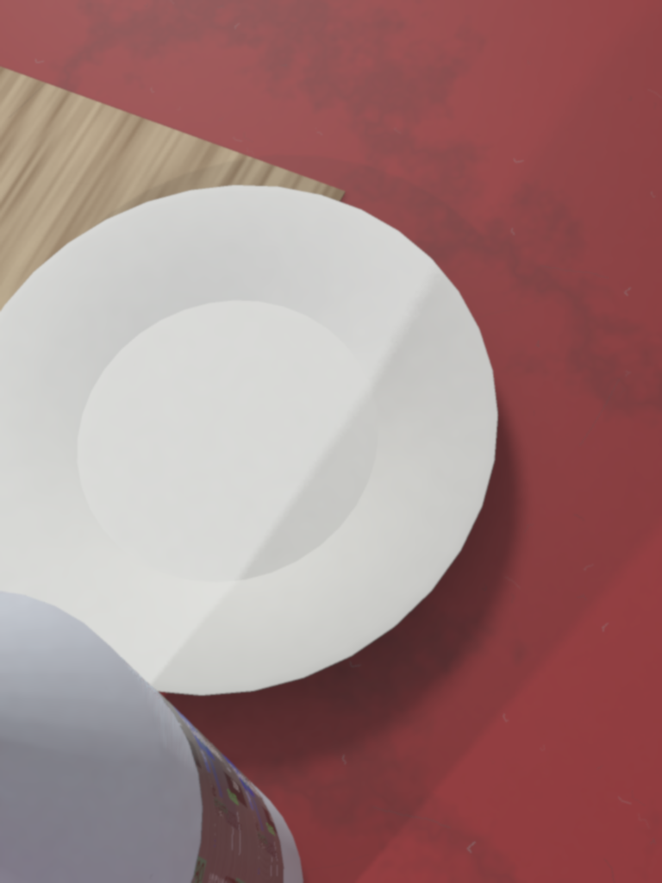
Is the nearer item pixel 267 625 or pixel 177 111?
pixel 267 625

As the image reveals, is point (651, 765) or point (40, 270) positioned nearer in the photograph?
point (651, 765)

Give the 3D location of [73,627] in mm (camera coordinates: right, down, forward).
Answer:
(-46, 33, 249)

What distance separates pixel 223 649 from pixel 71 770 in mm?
206

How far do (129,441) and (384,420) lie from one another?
86 millimetres

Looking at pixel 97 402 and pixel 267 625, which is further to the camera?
pixel 97 402

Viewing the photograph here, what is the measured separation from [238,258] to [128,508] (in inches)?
3.78

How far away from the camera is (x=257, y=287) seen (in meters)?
0.48

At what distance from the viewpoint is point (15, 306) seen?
1.574ft

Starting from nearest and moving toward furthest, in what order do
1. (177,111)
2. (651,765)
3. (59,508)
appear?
(651,765)
(59,508)
(177,111)

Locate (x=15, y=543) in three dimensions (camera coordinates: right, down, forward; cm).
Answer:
(-10.2, 3.3, 44.8)

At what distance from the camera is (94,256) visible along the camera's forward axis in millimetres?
486

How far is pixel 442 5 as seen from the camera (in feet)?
1.74

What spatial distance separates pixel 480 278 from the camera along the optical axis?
483 millimetres

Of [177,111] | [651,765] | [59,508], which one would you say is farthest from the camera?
[177,111]

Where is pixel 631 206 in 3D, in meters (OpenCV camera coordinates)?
(0.105, -0.082, 0.487)

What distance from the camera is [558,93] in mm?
508

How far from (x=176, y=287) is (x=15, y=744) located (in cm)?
29.2

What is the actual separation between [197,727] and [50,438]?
11.0 cm

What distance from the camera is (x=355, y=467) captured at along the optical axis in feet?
1.49

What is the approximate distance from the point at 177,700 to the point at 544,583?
121 millimetres

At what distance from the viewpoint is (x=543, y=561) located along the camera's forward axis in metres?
0.44

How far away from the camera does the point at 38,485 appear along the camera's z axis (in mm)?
460
